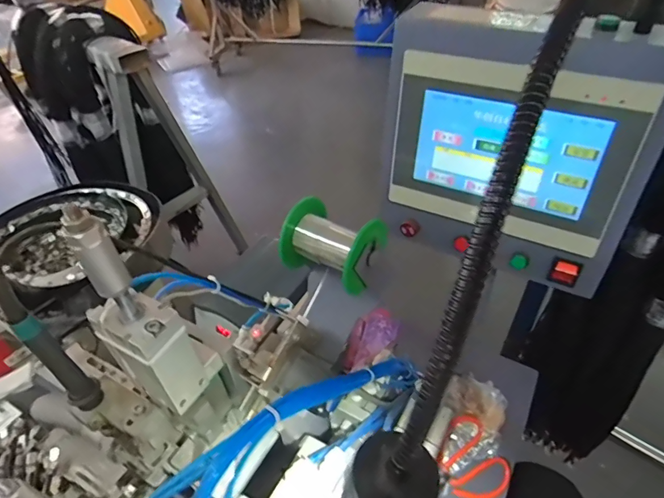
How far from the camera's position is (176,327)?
0.291 meters

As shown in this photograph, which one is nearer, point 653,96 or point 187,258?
point 653,96

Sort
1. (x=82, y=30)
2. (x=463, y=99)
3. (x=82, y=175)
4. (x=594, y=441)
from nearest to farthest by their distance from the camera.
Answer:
1. (x=463, y=99)
2. (x=594, y=441)
3. (x=82, y=30)
4. (x=82, y=175)

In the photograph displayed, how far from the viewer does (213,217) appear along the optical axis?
1.662m

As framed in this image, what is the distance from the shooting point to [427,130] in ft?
1.324

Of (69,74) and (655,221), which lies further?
(69,74)

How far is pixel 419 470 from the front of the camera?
0.644ft

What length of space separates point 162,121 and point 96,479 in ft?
3.453

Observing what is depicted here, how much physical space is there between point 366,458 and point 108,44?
1235mm

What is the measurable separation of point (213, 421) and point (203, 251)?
138.8cm

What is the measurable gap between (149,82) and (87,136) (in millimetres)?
259

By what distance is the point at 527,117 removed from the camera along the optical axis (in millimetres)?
146

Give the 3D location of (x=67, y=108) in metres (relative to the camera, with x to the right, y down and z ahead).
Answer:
(-0.723, -0.386, 1.226)

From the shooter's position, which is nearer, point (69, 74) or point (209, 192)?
point (69, 74)

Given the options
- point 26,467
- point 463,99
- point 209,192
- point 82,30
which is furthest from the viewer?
point 209,192

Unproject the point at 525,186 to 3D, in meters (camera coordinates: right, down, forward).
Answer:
(0.173, -0.056, 0.378)

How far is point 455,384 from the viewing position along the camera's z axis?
1.938 ft

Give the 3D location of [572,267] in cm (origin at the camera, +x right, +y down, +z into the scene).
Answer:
(22.5, 1.8, 39.5)

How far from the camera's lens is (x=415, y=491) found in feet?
0.621

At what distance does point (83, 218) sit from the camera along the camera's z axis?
23.5cm

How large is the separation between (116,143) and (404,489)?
1.308m

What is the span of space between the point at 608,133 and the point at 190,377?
372 mm

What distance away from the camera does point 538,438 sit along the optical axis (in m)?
0.949
